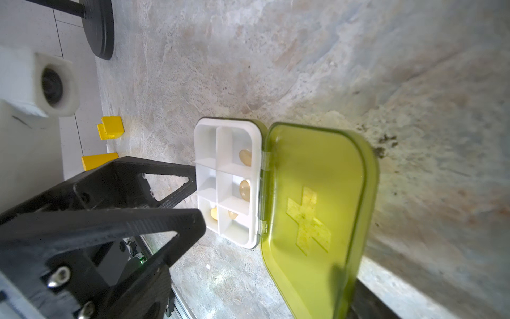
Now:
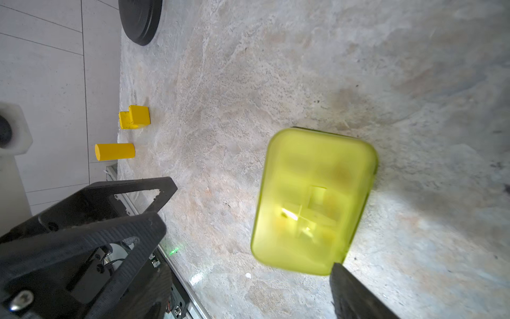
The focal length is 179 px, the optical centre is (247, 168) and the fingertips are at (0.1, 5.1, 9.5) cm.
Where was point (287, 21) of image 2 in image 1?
[192, 14]
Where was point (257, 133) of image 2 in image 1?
[191, 127]
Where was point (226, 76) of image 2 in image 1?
[163, 77]
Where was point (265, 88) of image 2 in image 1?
[189, 83]
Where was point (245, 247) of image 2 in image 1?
[201, 239]
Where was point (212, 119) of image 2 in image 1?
[161, 120]
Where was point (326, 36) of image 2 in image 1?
[220, 22]
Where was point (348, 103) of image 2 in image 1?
[246, 85]
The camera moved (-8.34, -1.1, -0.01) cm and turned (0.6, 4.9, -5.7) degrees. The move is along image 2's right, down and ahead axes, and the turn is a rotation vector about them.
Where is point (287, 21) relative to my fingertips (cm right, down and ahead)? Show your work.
In image 1: (192, 14)
Lens distortion: small
With the camera's turn undone = (192, 14) rotated by (-0.6, -4.9, 5.7) degrees = (191, 8)
Parallax in x = 191 - 287 = -96 px
Pixels from centre = 191 - 247 = -56 px
Depth = (focal length * move right - pixels from centre * move ahead) / parallax = (179 * (-8.34) - (-56) * (-0.01)) / (-96) = (-1492.86 - 0.56) / (-96) = -1493.42 / (-96) = 15.6 cm
Right of the camera: about 3.5 cm
Down from the camera: about -12.0 cm
Offset = (right, down, depth) - fingertips = (3.5, -12.0, 15.6) - (0.1, 5.1, 9.5) = (3.4, -17.1, 6.1) cm
Between the fingers? no
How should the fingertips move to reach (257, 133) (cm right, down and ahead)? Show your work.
In image 1: (191, 127)
Lens distortion: small
With the camera's turn undone = (191, 127) rotated by (-0.6, -4.9, 5.7) degrees = (178, 121)
Parallax in x = 178 - 257 = -79 px
Pixels from centre = 178 - 247 = -69 px
Depth = (focal length * move right - pixels from centre * move ahead) / parallax = (179 * (-8.34) - (-69) * (-0.01)) / (-79) = (-1492.86 - 0.69) / (-79) = -1493.55 / (-79) = 18.9 cm
Right of the camera: about 1.1 cm
Down from the camera: about -3.5 cm
Offset = (right, down, depth) - fingertips = (1.1, -3.5, 18.9) - (0.1, 5.1, 9.5) = (1.0, -8.6, 9.4) cm
Between the fingers? no
